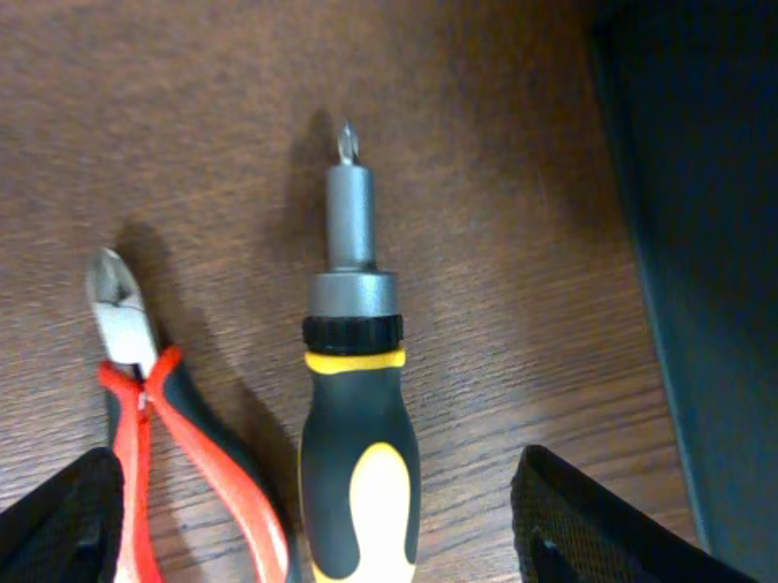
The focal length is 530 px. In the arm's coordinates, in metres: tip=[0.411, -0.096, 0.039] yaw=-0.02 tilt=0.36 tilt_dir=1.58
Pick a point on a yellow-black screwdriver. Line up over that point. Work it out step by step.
Yellow-black screwdriver: at (357, 459)
Spot straight below the gripper: (329, 429)
Gap right in the image ≈ 0.006 m
Gap up in the image ≈ -0.006 m
Image right, in the arm's axes = (cos(yaw), sin(yaw)) = (cos(-0.02), sin(-0.02)) = (1.000, -0.020)
Image up, in the arm's axes = (-sin(yaw), cos(yaw)) = (0.020, 1.000)
Move = gap right * image right + gap up * image up = 0.006 * (1.000, -0.020) + (-0.006) * (0.020, 1.000) = (0.006, -0.006) m
Goal = tip + move = (0.411, -0.096) + (0.006, -0.006) = (0.417, -0.102) m
Distance to move = sqrt(0.006^2 + (-0.006)^2) = 0.008 m
Already lined up (within 0.02 m)? 0.008 < 0.02, so yes
